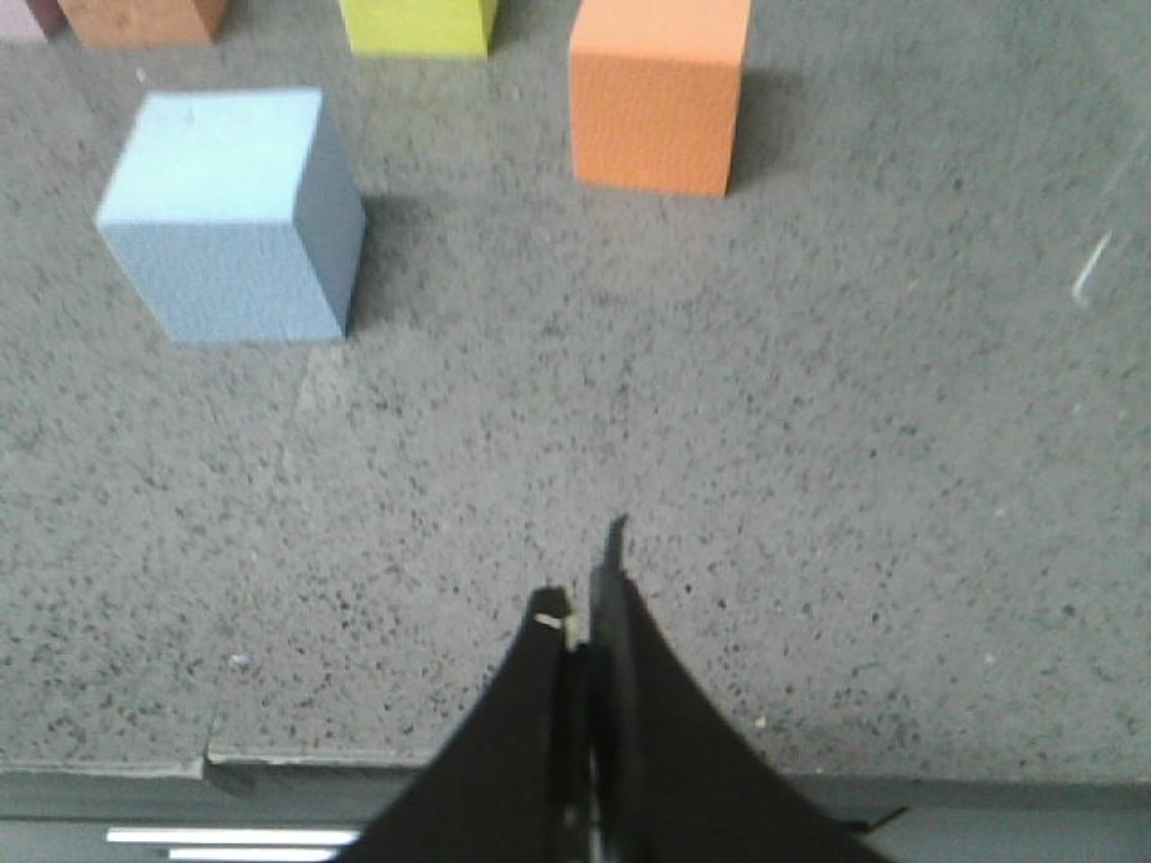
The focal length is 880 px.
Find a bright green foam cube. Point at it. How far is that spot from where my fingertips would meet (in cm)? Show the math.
Where the fingertips would meet: pixel (592, 653), depth ~ 11.7 cm
Bright green foam cube: pixel (418, 31), depth ~ 39.2 cm
Ahead = object depth - fingertip depth = 39.2 - 11.7 = 27.5 cm
Right of the fingertips ~ -7.0 cm
Down from the fingertips ~ -19.9 cm
Total distance = sqrt(ahead**2 + right**2 + down**2) = sqrt(27.5**2 + (-7.0)**2 + (-19.9)**2) = 34.7 cm
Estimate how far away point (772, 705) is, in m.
0.235
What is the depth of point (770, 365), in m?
0.296
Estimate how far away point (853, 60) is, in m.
0.385
